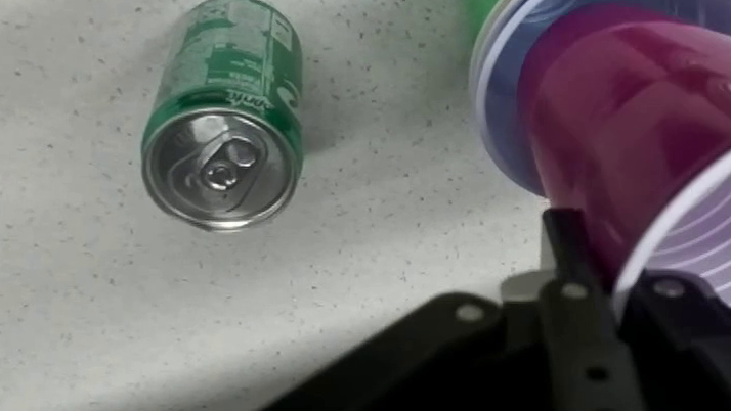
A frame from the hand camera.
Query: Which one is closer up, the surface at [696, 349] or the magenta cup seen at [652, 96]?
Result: surface at [696, 349]
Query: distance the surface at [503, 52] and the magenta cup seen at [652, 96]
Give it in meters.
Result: 0.085
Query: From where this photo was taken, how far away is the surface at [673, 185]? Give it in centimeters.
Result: 12.6
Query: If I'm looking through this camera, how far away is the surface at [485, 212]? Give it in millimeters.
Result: 433
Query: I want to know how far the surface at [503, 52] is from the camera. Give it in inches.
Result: 9.0
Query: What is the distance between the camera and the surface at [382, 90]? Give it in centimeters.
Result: 37.9
